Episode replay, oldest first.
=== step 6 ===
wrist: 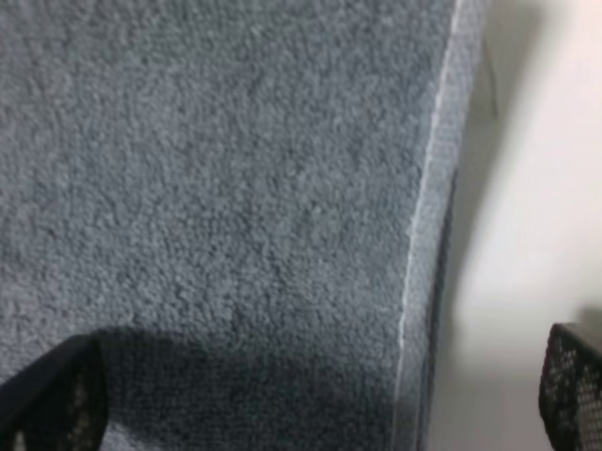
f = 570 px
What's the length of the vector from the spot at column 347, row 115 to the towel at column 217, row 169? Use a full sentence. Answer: The direct distance between the spot at column 347, row 115 and the towel at column 217, row 169 works out to 2.8 cm.
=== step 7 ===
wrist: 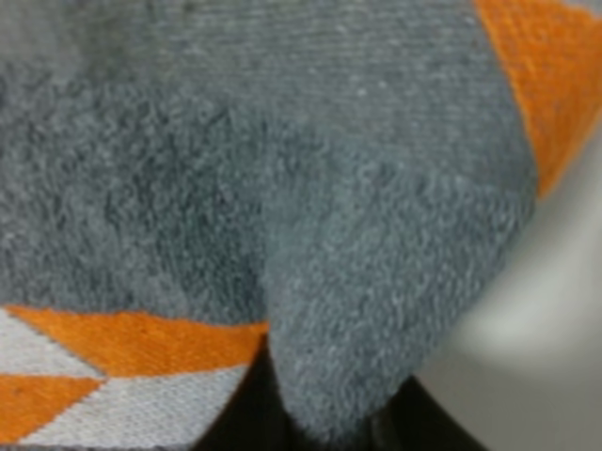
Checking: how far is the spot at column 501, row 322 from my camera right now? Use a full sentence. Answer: The camera is separated from the spot at column 501, row 322 by 11.8 cm.
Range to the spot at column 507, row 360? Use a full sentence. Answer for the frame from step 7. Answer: Relative to the camera, the spot at column 507, row 360 sits at a depth of 12.1 cm.
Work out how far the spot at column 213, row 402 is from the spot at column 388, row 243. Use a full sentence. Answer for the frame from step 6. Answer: The distance from the spot at column 213, row 402 to the spot at column 388, row 243 is 5.3 cm.
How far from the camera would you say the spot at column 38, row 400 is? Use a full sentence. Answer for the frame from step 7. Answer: Looking through the camera, the spot at column 38, row 400 is about 13.1 cm away.
